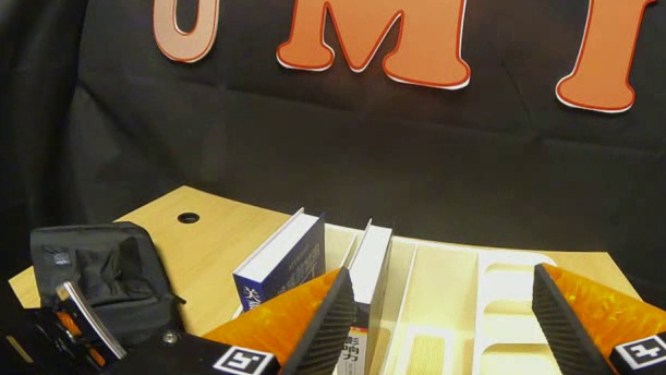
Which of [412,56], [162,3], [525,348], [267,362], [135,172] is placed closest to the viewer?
[267,362]

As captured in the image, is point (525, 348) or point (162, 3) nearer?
point (525, 348)

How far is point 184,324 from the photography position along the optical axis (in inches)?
19.23

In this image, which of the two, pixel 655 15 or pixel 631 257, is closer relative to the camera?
pixel 655 15

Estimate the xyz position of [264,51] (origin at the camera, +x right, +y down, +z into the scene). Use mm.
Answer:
(-156, -306, 672)

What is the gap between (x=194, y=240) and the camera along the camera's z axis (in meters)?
0.737

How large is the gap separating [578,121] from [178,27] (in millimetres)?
930

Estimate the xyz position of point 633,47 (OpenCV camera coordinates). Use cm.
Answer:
(49.9, -25.7, 38.3)

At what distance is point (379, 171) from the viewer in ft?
2.289

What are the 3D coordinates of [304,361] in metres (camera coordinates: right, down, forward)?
(-0.013, 0.060, 0.096)

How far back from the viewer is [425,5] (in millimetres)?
500

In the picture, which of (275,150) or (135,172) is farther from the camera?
(135,172)

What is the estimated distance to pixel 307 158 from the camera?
2.475ft

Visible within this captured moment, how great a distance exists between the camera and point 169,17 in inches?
29.15

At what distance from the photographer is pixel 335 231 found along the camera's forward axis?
1.544ft

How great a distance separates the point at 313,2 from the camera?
57.8 cm

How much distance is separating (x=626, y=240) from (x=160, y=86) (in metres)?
1.225

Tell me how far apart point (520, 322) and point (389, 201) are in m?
0.433

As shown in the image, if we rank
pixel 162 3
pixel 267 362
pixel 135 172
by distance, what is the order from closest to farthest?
pixel 267 362 → pixel 162 3 → pixel 135 172

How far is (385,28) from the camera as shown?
0.549 metres

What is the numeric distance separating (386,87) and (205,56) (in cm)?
45.0

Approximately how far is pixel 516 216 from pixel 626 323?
62.7cm

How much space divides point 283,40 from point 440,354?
2.222 feet
